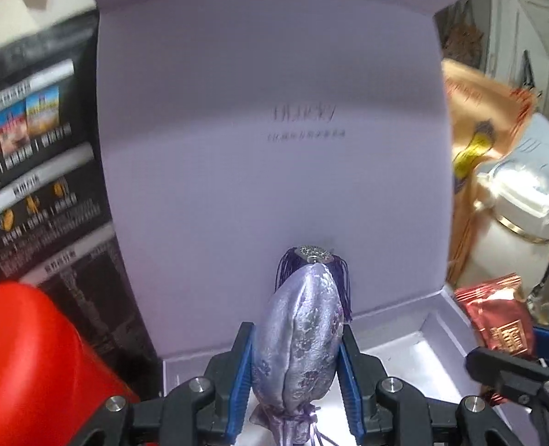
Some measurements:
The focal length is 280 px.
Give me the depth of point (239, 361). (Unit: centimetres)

~8.3 centimetres

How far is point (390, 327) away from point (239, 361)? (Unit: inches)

~6.4 inches

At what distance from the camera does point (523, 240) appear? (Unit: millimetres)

~158 millimetres

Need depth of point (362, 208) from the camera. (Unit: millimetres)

~164 millimetres

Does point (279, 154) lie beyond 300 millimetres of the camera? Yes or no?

no

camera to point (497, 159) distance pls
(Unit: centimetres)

~15.6 centimetres

